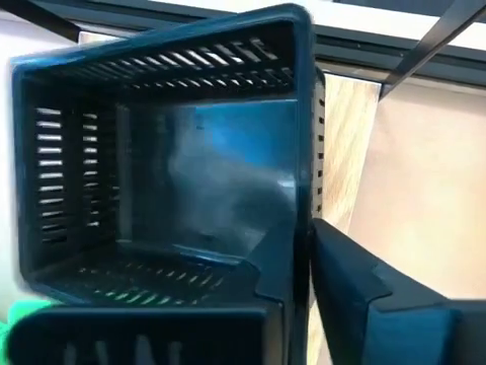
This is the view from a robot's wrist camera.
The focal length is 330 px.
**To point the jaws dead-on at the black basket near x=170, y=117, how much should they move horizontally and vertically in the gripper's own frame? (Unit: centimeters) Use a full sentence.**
To line the gripper up with the black basket near x=170, y=117 in its own frame, it should move 7.6 centimeters left and 2.4 centimeters up.

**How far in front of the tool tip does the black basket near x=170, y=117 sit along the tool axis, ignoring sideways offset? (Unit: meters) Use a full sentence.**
The forward offset of the black basket near x=170, y=117 from the gripper's fingertips along the gripper's pointing direction is 0.104 meters.

